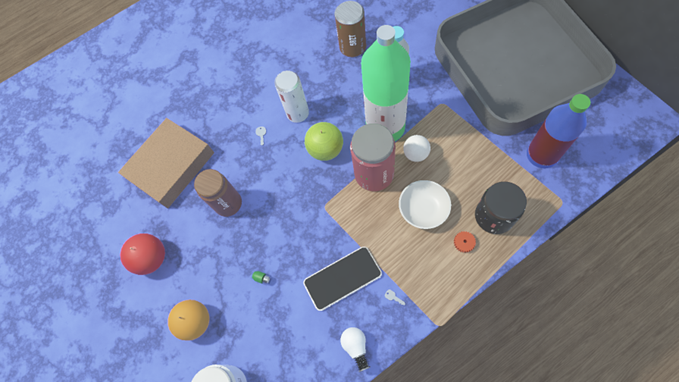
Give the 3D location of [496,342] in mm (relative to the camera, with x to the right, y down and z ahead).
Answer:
(582, 560, 1704)

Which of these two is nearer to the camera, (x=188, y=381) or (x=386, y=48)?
(x=386, y=48)

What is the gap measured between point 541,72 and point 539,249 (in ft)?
3.182

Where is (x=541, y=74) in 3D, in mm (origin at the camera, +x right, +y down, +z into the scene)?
(460, -265, 1047)

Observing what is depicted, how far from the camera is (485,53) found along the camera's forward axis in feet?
3.548

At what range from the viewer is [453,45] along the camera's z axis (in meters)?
1.098

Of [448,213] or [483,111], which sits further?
[483,111]

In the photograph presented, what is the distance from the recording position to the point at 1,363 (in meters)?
0.924

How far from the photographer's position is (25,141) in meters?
1.114

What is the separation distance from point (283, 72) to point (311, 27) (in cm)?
26.7

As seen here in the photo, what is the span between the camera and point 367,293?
2.980ft

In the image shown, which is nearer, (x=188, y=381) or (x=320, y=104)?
(x=188, y=381)

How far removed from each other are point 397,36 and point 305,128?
11.42 inches

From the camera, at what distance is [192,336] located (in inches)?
33.90

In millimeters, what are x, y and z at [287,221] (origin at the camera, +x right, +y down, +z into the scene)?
(-110, 65, 978)

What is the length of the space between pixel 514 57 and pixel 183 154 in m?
0.787

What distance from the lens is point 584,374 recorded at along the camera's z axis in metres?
1.638

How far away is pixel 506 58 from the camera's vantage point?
1.071 meters

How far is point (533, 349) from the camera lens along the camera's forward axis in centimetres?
168.4

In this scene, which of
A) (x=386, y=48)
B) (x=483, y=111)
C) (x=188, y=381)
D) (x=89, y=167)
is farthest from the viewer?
(x=89, y=167)

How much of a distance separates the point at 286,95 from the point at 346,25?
0.703ft

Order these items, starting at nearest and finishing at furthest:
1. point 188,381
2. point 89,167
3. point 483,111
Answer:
point 188,381 → point 483,111 → point 89,167

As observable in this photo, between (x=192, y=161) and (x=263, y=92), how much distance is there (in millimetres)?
243
